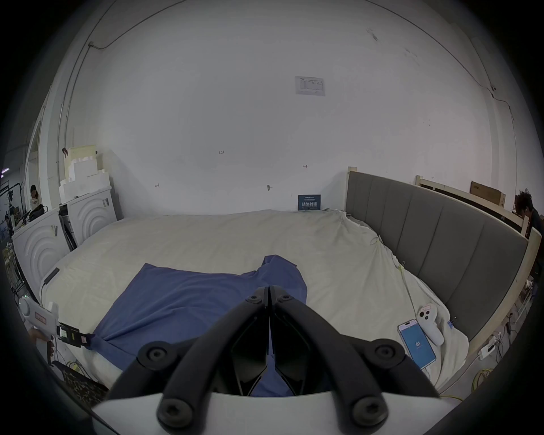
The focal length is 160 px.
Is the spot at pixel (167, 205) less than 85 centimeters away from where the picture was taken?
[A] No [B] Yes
[A] No

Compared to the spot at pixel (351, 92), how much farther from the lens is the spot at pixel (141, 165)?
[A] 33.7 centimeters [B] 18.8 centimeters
[B] 18.8 centimeters

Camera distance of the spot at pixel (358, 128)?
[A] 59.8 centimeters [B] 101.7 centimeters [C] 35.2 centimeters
[B] 101.7 centimeters

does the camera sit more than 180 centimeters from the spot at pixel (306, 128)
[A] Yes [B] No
[B] No

